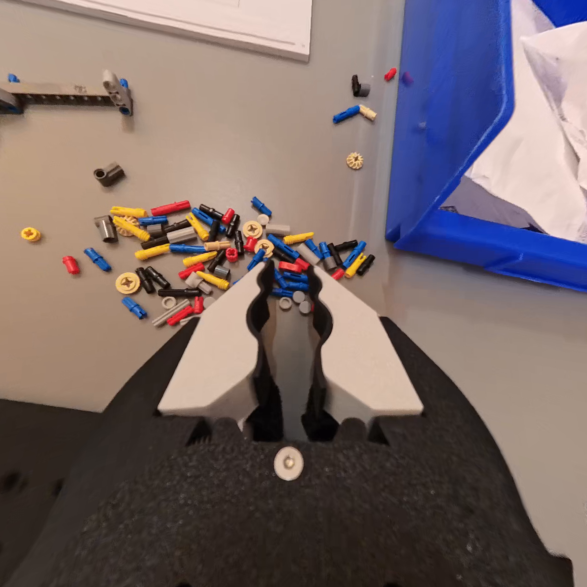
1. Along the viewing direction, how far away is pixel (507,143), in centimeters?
I'd estimate 12.1 centimeters.
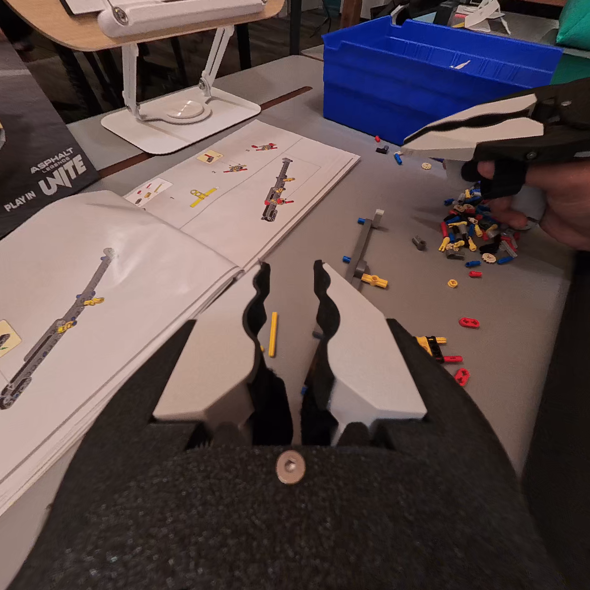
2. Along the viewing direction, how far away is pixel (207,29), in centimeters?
I'd estimate 30.2 centimeters.
